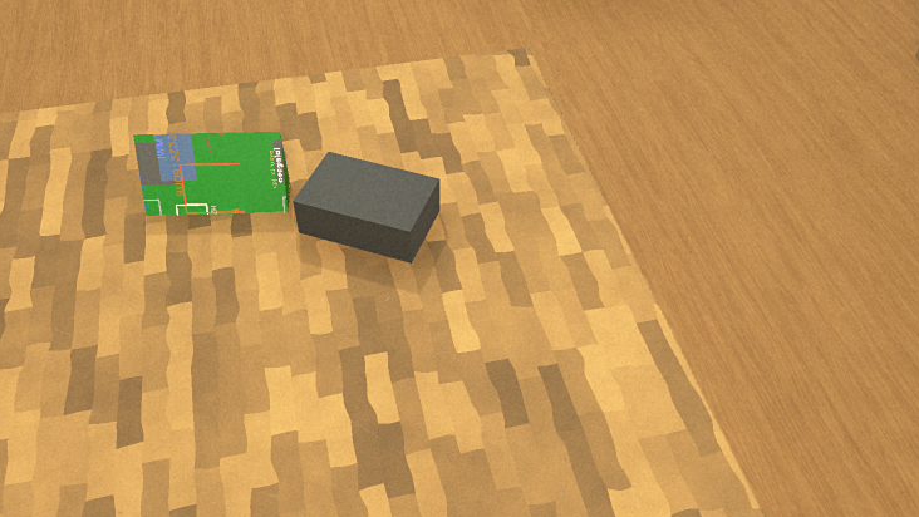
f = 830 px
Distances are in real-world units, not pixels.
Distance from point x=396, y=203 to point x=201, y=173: 142mm
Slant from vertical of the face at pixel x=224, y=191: 28 degrees
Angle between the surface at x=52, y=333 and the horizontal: 0 degrees
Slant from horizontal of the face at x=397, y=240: 90 degrees
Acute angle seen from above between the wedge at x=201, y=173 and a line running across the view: 3 degrees
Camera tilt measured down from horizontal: 47 degrees
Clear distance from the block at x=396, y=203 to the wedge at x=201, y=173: 17mm
